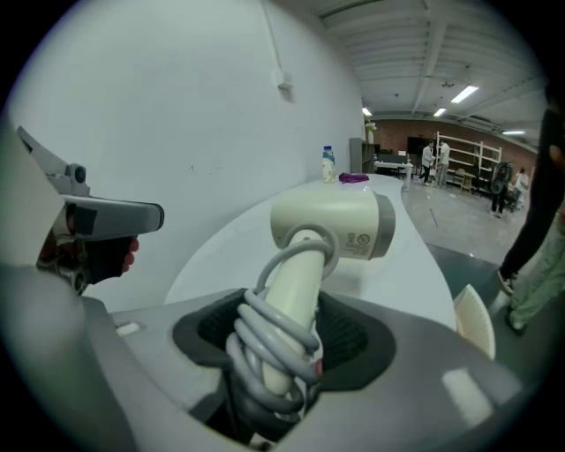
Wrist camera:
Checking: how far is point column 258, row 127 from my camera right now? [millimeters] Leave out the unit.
492
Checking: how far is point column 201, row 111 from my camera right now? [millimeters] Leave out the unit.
322
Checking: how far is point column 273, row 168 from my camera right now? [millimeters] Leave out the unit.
607
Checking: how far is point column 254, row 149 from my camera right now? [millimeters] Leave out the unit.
513
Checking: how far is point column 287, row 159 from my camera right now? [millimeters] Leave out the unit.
661
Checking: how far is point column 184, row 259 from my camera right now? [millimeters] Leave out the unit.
400
